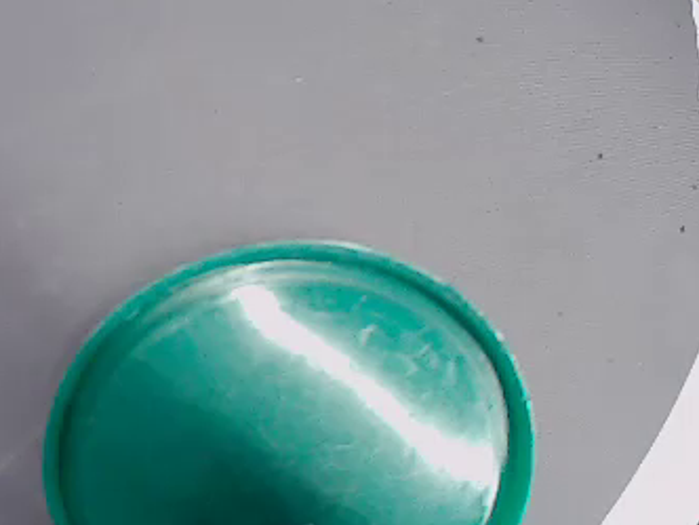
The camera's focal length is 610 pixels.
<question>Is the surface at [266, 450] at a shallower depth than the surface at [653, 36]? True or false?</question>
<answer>True</answer>
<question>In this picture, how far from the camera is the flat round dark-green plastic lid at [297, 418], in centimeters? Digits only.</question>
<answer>9.4</answer>
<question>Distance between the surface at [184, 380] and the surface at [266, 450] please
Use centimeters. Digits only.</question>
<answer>1.8</answer>
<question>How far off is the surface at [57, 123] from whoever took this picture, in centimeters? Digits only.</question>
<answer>9.3</answer>
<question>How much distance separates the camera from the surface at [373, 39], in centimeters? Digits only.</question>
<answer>10.4</answer>
